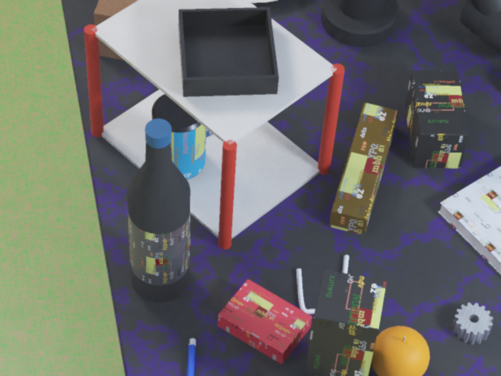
Could you estimate how far the box at 363,169 is from the camera?
A. 16.29 m B. 7.89 m C. 1.85 m D. 3.82 m
C. 1.85 m
Could you estimate how far the gear at 472,323 is from the camera?
A. 6.96 m B. 3.46 m C. 1.72 m D. 14.01 m
C. 1.72 m
Could you estimate how far point 278,117 is from the camera?
A. 1.95 m B. 2.85 m
A. 1.95 m
Could you estimate how far point 124,0 is from the camera?
A. 1.96 m B. 7.66 m C. 3.87 m
A. 1.96 m
